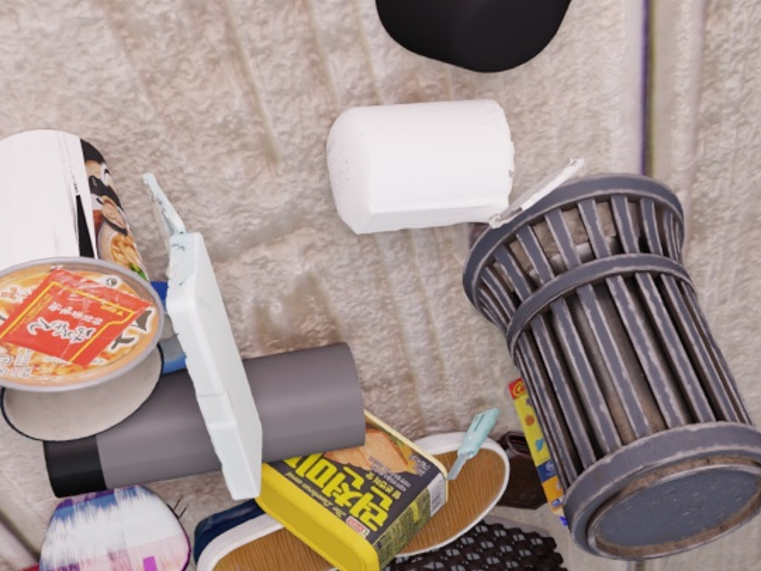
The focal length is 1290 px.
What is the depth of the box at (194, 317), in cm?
84.7
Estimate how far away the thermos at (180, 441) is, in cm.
99.7
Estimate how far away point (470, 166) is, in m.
0.766
